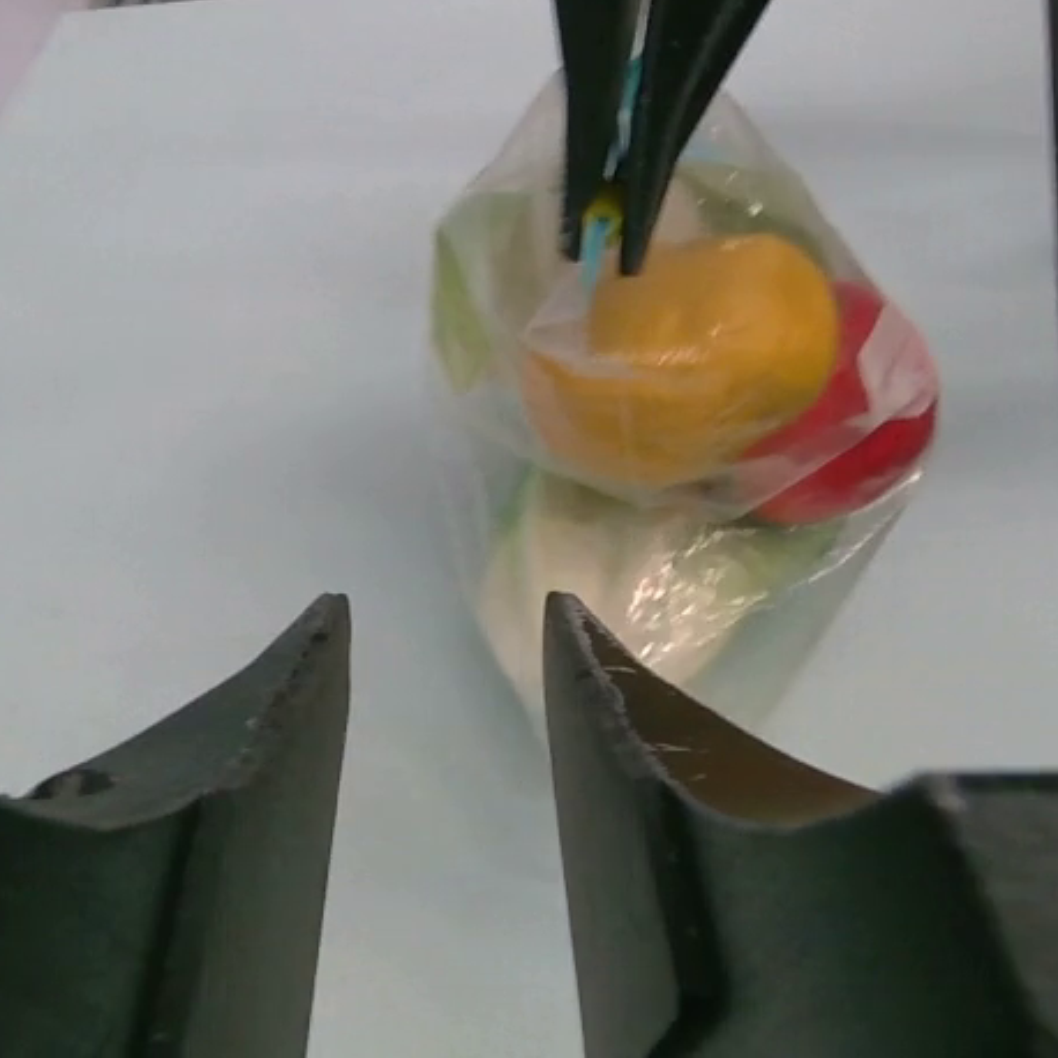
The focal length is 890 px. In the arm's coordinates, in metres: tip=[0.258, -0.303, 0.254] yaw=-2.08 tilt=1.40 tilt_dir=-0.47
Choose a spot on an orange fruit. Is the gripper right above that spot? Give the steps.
Orange fruit: at (680, 354)
Going straight down, the gripper lands at: (614, 831)
Error right in the image ~ 0.045 m
Error up in the image ~ 0.082 m
Image right, in the arm's axes = (cos(yaw), sin(yaw)) = (cos(-2.08), sin(-2.08)) = (-0.487, -0.873)
Image up, in the arm's axes = (-sin(yaw), cos(yaw)) = (0.873, -0.487)
Move = error right * image right + error up * image up = 0.045 * (-0.487, -0.873) + 0.082 * (0.873, -0.487) = (0.050, -0.079) m
New position = tip + move = (0.258, -0.303) + (0.050, -0.079) = (0.308, -0.382) m
Distance to move = sqrt(0.050**2 + (-0.079)**2) = 0.093 m
Lined up (within 0.02 m)? 0.093 >= 0.02, so no
